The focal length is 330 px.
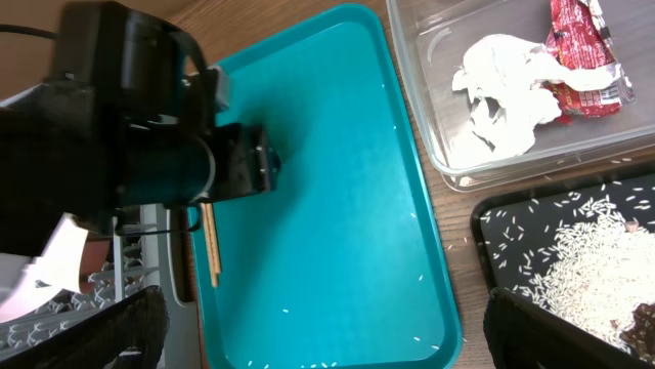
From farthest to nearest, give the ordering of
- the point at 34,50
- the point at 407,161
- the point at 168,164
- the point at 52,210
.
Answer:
1. the point at 34,50
2. the point at 407,161
3. the point at 168,164
4. the point at 52,210

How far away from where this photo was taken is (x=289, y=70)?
0.42m

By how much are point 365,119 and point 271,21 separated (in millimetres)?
199

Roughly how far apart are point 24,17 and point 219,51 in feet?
0.94

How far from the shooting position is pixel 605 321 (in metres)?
0.27

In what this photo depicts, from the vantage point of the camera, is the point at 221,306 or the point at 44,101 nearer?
the point at 44,101

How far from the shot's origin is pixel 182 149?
250 millimetres

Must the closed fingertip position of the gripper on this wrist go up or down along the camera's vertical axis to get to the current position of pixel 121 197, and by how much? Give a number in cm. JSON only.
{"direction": "up", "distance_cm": 2.6}

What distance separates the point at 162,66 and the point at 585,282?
372mm

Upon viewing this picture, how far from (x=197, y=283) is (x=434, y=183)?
1.049 feet

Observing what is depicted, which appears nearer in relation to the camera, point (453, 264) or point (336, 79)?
point (453, 264)

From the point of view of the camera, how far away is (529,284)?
0.30 metres

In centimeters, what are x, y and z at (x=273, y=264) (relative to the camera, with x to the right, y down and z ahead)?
(-6.1, 9.9, 40.1)

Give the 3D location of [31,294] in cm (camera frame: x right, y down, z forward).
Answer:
(-39.3, 14.9, 44.1)

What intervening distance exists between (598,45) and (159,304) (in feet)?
1.17

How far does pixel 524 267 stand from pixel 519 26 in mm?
231

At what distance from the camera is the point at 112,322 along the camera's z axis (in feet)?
0.24

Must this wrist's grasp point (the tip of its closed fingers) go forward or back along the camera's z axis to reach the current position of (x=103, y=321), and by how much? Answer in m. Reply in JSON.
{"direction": "back", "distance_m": 0.024}

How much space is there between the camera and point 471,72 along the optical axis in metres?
0.31

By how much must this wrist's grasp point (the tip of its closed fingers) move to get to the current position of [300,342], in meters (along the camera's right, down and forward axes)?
(-0.028, 0.147, 0.283)

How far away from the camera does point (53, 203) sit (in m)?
0.16

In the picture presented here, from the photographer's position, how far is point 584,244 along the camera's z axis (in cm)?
28.6

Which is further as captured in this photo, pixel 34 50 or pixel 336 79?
pixel 34 50

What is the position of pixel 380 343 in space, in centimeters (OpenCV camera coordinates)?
(5.8, 16.7, 34.5)

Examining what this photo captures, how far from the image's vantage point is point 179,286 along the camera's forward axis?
42.6 cm

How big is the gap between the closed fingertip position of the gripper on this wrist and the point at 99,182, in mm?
156

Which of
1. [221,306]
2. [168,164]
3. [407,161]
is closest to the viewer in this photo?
[168,164]
